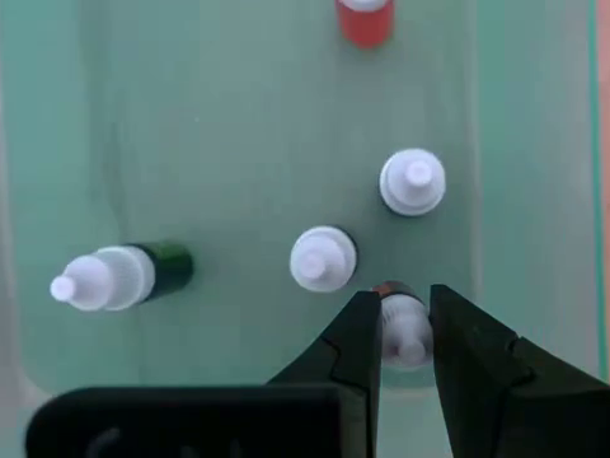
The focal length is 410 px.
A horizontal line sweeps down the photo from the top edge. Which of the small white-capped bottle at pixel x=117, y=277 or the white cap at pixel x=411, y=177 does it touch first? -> The white cap
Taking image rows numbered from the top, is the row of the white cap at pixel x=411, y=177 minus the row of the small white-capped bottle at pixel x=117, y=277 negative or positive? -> Negative
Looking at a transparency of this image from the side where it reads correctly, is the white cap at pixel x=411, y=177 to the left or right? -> Right
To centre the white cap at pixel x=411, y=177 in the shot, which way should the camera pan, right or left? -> Right
